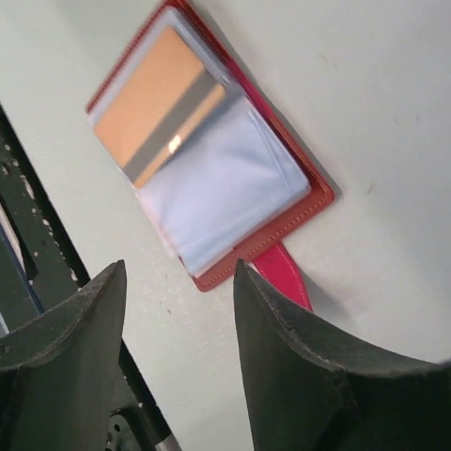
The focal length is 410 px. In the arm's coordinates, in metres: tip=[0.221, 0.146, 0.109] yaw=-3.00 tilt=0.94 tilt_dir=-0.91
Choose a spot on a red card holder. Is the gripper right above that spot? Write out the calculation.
Red card holder: pixel (318, 197)
Spot straight below the gripper: (273, 239)
Gap right in the image: about 0.025 m
Gap up in the image: about 0.025 m
Image right, in the arm's axes = (cos(yaw), sin(yaw)) = (cos(-3.00), sin(-3.00)) = (-0.990, -0.141)
Image up, in the arm's axes = (-sin(yaw), cos(yaw)) = (0.141, -0.990)
Move = gap right * image right + gap up * image up = 0.025 * (-0.990, -0.141) + 0.025 * (0.141, -0.990) = (-0.021, -0.028) m
New position = tip + move = (0.221, 0.146) + (-0.021, -0.028) = (0.200, 0.118) m
Length of the move = sqrt((-0.021)^2 + (-0.028)^2) = 0.035 m
Lined up (within 0.02 m)? 0.035 >= 0.02, so no
